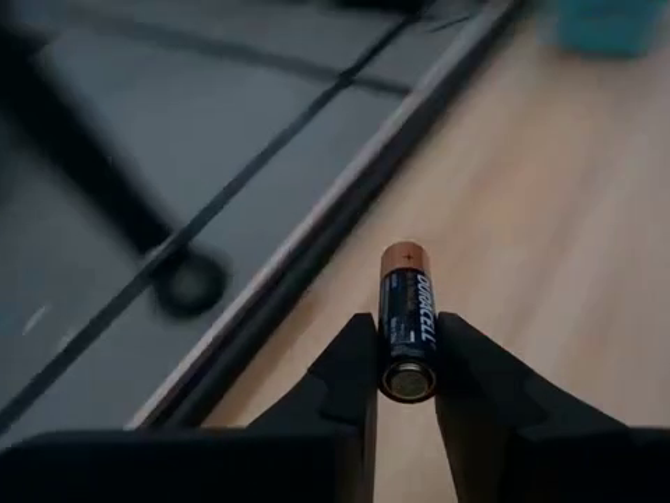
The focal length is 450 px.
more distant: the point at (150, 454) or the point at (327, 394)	the point at (327, 394)
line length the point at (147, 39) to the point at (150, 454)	306.8 centimeters
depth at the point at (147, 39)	264.2 centimeters
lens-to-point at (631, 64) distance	36.8 centimeters
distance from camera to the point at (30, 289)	160.7 centimeters
